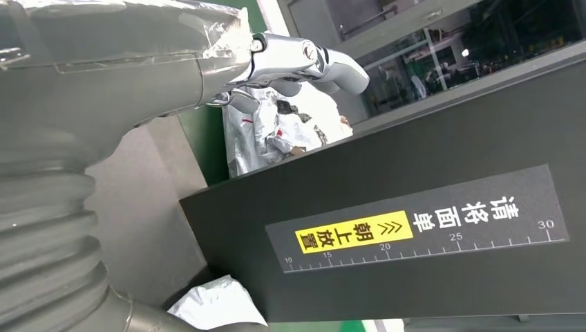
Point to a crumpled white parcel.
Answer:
(266, 135)

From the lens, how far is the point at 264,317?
27.7 centimetres
